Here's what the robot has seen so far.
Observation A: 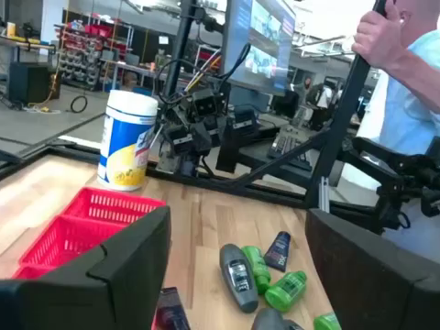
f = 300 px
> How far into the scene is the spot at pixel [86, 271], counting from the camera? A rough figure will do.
61 mm
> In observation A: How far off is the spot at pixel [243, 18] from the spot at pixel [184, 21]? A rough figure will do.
183 mm
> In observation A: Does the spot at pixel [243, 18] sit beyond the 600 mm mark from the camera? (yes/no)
yes
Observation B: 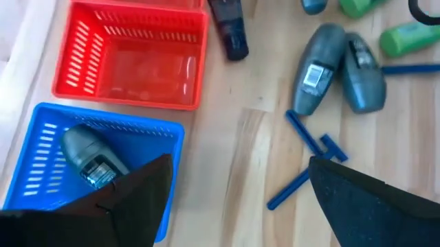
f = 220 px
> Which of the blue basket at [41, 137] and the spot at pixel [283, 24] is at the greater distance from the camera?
the spot at pixel [283, 24]
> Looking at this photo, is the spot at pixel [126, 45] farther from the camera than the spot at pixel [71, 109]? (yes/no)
yes
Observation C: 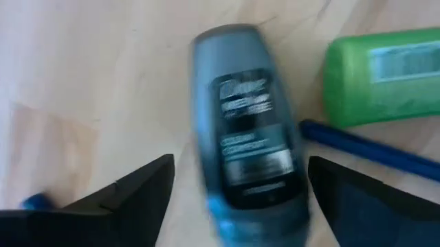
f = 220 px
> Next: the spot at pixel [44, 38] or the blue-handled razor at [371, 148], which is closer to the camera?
the spot at pixel [44, 38]
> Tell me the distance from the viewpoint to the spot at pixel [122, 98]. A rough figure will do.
144 mm
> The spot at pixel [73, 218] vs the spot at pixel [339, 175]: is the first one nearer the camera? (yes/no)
yes
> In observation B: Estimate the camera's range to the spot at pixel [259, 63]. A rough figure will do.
331 mm
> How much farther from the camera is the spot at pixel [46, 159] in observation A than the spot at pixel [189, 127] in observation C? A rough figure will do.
526 mm
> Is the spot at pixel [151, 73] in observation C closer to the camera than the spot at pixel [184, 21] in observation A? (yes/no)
yes
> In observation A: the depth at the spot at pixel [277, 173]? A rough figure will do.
851 mm
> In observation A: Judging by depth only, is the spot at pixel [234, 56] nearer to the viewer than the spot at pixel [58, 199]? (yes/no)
no
